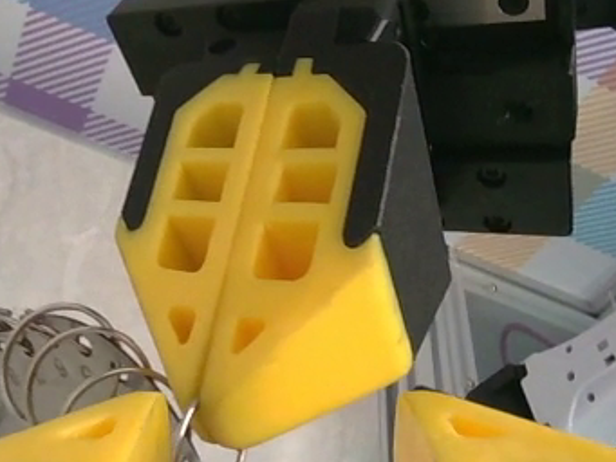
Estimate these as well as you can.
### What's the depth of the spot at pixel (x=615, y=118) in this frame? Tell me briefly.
I'd say 714mm.

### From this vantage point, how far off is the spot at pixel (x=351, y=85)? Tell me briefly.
Close to 124mm.

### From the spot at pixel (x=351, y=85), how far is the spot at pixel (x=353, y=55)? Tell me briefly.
approx 7mm

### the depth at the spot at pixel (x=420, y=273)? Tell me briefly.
132mm or so.

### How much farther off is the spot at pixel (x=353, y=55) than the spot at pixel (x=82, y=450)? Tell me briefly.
The gap is 52mm.

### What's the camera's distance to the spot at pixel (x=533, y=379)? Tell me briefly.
About 502mm.

